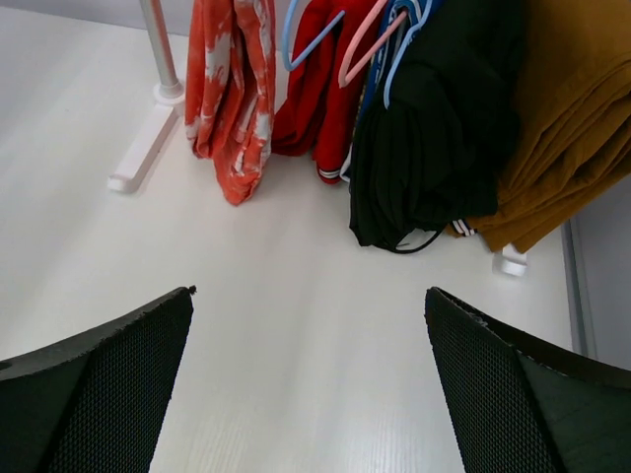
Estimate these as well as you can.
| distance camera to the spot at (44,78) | 62.9 cm |
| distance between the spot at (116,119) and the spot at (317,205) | 34.5 cm |
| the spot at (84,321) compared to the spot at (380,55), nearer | the spot at (380,55) |
